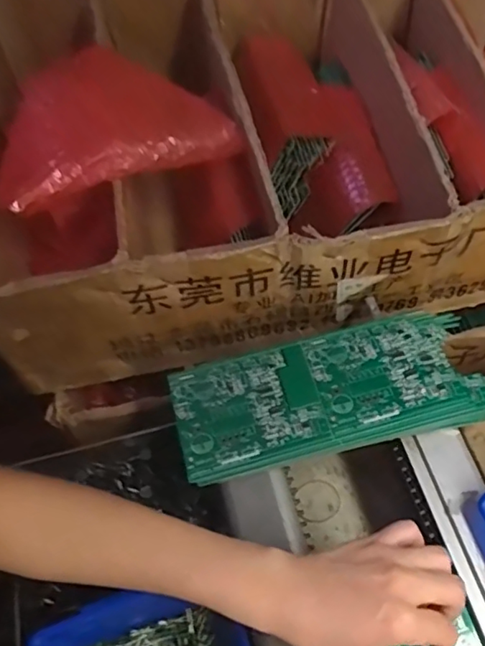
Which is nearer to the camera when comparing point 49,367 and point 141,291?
point 141,291

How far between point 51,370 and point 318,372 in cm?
24.0

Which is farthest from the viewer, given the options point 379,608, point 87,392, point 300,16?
point 300,16

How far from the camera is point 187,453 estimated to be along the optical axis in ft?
1.38

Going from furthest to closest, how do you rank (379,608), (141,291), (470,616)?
1. (141,291)
2. (470,616)
3. (379,608)

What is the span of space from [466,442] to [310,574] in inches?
7.51

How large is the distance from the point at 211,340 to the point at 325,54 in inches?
15.92

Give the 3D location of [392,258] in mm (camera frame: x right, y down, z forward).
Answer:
(127, -52, 471)

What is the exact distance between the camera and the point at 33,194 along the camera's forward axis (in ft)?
1.51

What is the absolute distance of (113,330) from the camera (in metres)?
0.49

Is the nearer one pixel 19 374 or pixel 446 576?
pixel 446 576

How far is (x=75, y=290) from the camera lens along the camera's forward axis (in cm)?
44.4

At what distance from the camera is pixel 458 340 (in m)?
0.56

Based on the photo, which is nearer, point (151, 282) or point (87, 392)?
point (151, 282)

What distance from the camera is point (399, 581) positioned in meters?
0.31

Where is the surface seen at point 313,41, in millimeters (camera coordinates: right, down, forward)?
(89, -326, 710)

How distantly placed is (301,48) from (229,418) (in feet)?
1.60

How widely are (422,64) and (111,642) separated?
24.84 inches

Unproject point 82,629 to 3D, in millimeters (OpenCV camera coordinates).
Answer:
(-110, 214, 387)

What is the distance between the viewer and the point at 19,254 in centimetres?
57.1

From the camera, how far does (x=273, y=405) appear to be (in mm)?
433

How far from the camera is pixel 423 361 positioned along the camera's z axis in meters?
0.44

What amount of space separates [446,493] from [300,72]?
0.44 m
